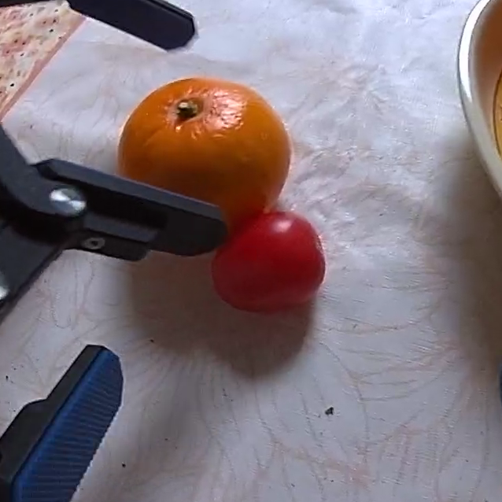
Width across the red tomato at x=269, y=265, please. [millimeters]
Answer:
approximately 34 mm
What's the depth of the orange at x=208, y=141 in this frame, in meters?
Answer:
approximately 0.137 m
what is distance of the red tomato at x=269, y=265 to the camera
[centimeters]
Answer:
approximately 14.0 cm
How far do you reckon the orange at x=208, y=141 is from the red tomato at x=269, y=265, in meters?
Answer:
approximately 0.040 m
